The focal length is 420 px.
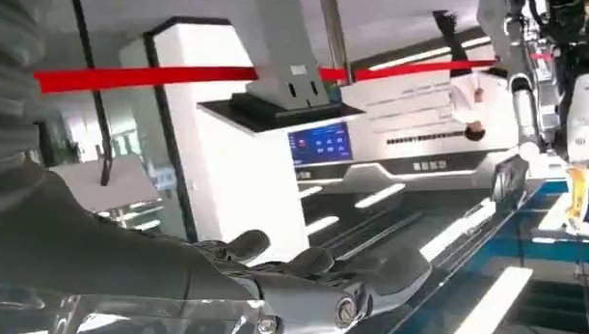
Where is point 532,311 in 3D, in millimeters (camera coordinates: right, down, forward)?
(1829, 1108, 3089)

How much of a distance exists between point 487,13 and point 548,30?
1.604m

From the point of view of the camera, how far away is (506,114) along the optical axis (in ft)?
21.774

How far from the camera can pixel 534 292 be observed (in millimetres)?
3214

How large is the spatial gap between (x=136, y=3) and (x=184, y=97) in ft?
2.693

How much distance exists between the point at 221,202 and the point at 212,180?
7.52 inches

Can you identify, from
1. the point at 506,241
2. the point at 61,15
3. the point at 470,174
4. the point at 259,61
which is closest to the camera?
the point at 259,61

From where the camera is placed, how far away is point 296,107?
1298mm

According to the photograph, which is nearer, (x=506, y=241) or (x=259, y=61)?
(x=259, y=61)

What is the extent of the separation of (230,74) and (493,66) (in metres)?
2.424

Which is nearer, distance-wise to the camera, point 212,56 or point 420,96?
point 212,56

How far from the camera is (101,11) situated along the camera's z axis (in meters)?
2.906

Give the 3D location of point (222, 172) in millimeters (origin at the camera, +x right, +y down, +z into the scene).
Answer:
(-599, 43, 3541)

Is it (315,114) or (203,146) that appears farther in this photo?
(203,146)

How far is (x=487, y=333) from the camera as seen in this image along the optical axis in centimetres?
261.7

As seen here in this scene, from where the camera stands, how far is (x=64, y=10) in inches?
107.55

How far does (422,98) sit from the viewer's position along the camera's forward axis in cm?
742.2

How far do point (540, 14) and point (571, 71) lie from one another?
11.38 inches

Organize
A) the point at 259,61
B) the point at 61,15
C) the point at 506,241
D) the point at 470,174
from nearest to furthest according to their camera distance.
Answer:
the point at 259,61 < the point at 61,15 < the point at 506,241 < the point at 470,174

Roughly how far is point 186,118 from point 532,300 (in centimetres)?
312.8

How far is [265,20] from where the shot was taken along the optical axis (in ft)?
4.182

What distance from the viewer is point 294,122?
1242mm

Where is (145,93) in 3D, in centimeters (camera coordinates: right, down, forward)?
(-141.7, -70.5, 404.4)
